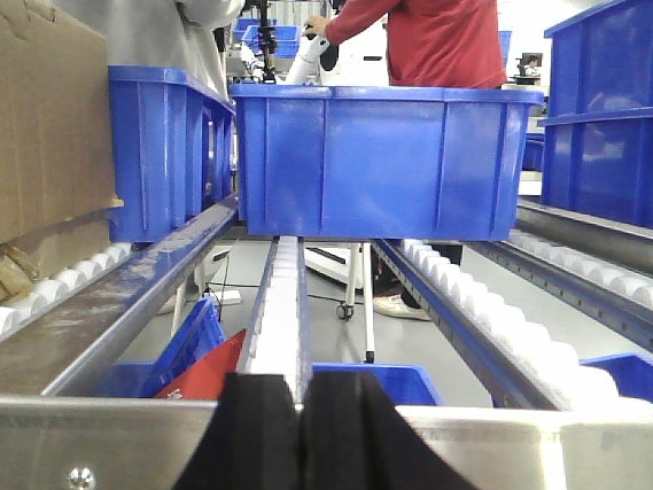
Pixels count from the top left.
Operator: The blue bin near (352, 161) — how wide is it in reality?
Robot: 17.6 centimeters.
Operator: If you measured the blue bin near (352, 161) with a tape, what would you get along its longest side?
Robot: 33.4 centimeters.
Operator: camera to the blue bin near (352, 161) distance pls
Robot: 66.6 centimeters.
